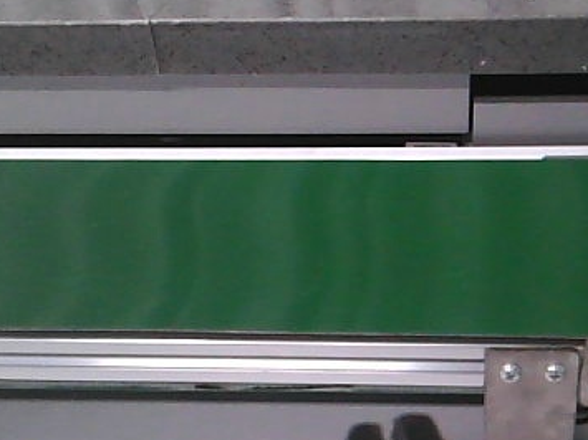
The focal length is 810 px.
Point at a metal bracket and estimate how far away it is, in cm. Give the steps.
Pixel: (530, 382)
Opposite edges: (486, 418), (575, 418)
Apparent size = 575 - 486 = 89 px
Real size ≈ 3.3 cm
Distance = focal length * real size / apparent size = 810 * 3.3 / 89 = 30.0 cm
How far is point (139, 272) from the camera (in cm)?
33.6
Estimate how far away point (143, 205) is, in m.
0.386
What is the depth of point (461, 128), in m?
0.607
